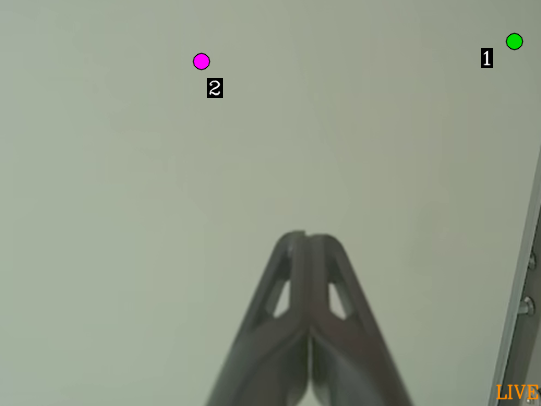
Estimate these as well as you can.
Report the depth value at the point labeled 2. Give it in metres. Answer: Roughly 0.725m
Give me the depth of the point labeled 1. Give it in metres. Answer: Roughly 0.715m
